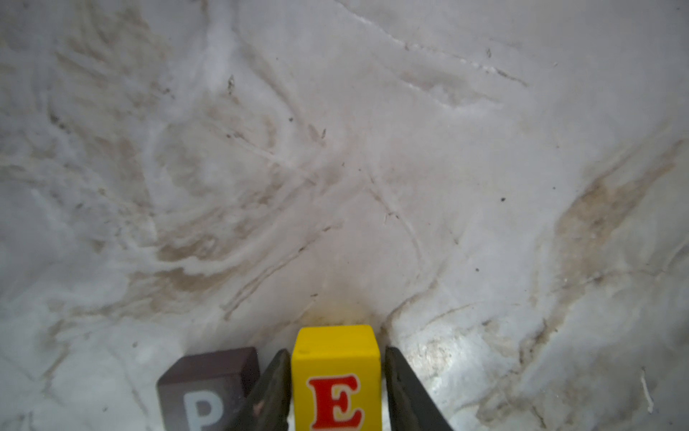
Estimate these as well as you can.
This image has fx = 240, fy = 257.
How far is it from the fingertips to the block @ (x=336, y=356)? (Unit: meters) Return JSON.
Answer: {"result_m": 0.021}
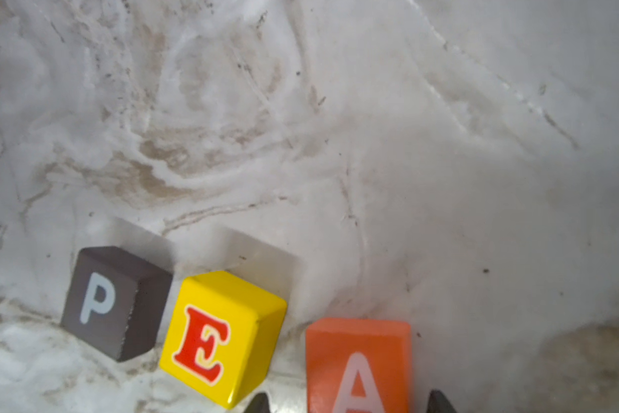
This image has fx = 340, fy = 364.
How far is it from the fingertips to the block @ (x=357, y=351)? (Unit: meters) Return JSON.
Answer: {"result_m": 0.017}
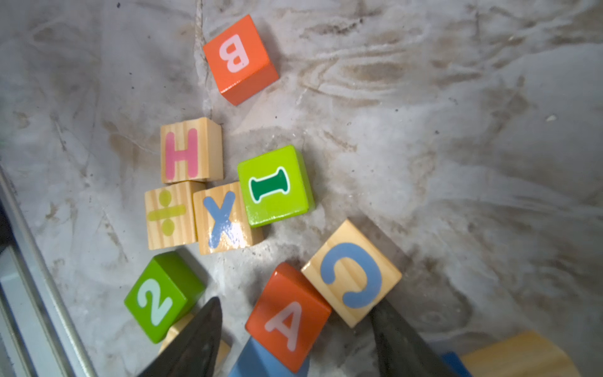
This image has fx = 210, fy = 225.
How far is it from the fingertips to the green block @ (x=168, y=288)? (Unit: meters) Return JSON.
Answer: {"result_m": 0.066}
